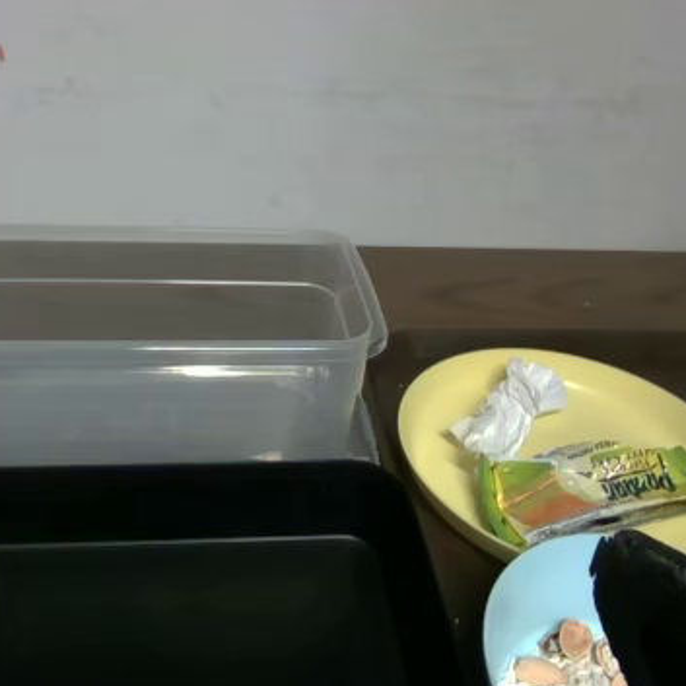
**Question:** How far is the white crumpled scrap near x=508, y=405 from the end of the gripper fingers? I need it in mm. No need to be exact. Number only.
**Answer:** 289

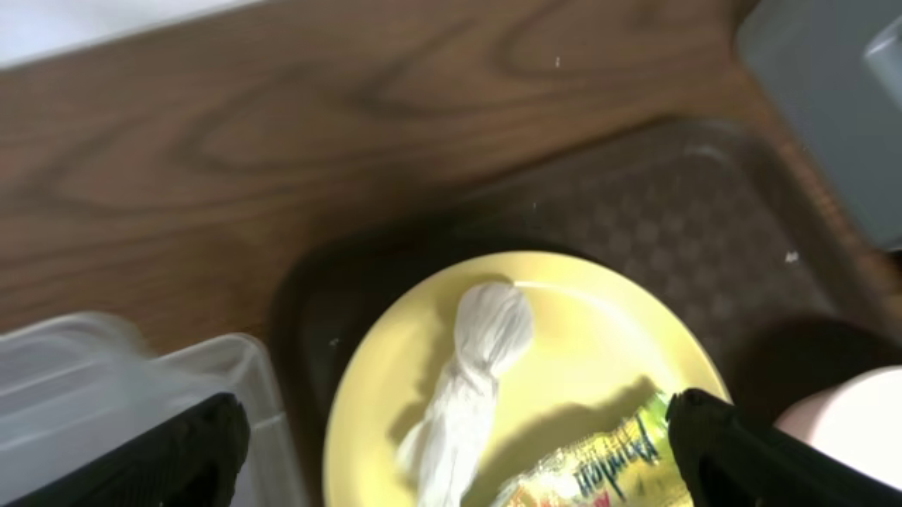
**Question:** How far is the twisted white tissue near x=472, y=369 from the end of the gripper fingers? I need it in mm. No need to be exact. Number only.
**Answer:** 111

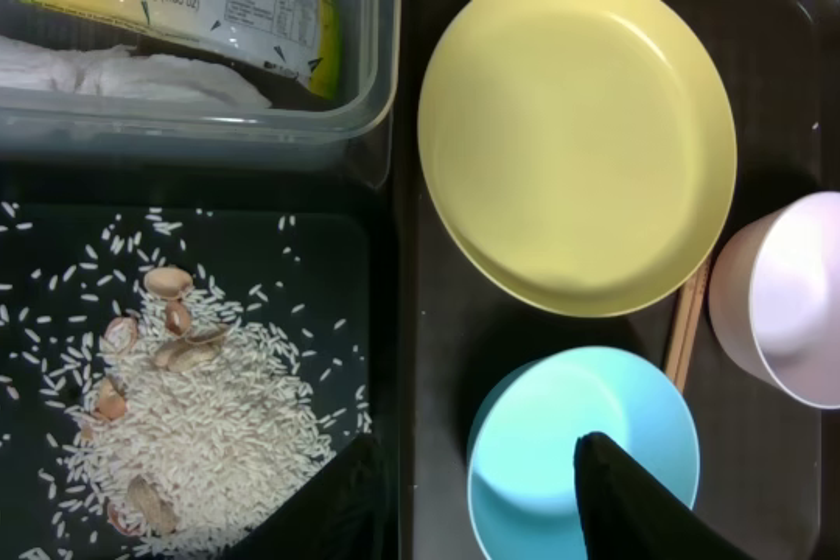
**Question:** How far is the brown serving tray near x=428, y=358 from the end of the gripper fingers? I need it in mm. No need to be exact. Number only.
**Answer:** 169

